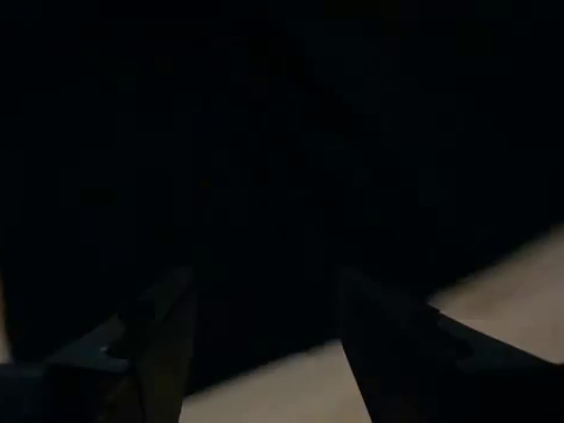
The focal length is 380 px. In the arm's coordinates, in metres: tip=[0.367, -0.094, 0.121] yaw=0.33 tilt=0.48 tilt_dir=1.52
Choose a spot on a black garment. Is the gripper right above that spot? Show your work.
Black garment: at (262, 142)
Spot straight below the gripper: (212, 266)
Gap right in the picture ≈ 0.032 m
Gap up in the picture ≈ 0.077 m
Picture right, in the arm's axes = (cos(yaw), sin(yaw)) = (cos(0.33), sin(0.33)) = (0.946, 0.324)
Picture up, in the arm's axes = (-sin(yaw), cos(yaw)) = (-0.324, 0.946)
Move = gap right × picture right + gap up × picture up = 0.032 × (0.946, 0.324) + 0.077 × (-0.324, 0.946) = (0.005, 0.083) m
Goal = tip + move = (0.367, -0.094) + (0.005, 0.083) = (0.372, -0.011) m
Distance to move = √(0.005² + 0.083²) = 0.083 m
Lined up (within 0.02 m)? 0.083 ≥ 0.02, so no
